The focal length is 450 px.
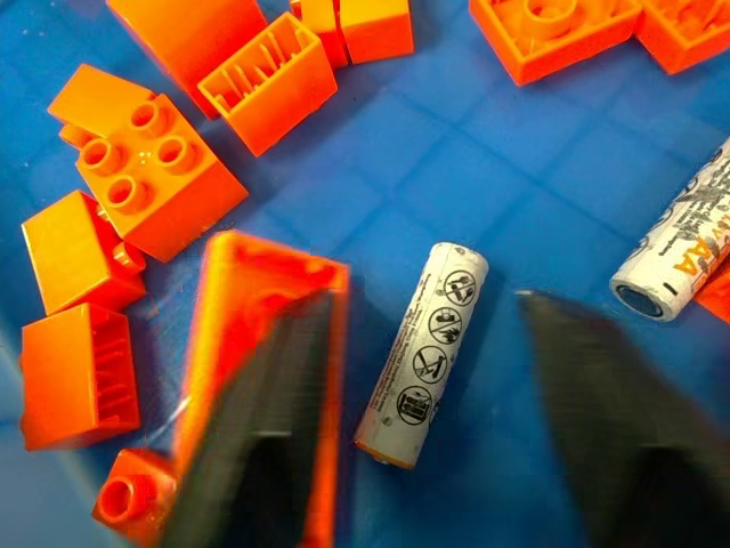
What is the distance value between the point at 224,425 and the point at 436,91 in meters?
0.110

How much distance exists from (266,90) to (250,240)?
4.7cm

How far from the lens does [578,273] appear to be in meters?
0.108

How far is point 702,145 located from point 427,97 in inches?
2.82

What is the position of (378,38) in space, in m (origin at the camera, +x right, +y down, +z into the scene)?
(0.005, -0.069, 0.132)

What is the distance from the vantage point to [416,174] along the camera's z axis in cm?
12.4

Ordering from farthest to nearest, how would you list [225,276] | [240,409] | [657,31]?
[657,31] > [225,276] > [240,409]

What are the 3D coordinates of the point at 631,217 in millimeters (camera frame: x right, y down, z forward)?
(67, -14, 110)

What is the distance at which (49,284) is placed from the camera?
4.47 inches

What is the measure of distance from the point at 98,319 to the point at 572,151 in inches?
5.06

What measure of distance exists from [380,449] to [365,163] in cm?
7.6

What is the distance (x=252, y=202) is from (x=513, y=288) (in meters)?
0.075

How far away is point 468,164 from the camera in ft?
0.402

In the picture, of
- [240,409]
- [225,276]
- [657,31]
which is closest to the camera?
[240,409]

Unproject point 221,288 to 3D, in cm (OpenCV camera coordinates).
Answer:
(-2.8, 0.3, 8.9)

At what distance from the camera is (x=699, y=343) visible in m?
0.099

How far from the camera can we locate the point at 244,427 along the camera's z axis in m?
0.061

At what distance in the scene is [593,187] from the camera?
11.4 centimetres

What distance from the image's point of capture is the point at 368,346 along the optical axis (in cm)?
11.1

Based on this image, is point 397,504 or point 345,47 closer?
point 397,504

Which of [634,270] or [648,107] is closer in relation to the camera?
[634,270]

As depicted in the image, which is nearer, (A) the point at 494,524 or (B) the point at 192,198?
(A) the point at 494,524

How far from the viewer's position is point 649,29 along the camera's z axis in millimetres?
116
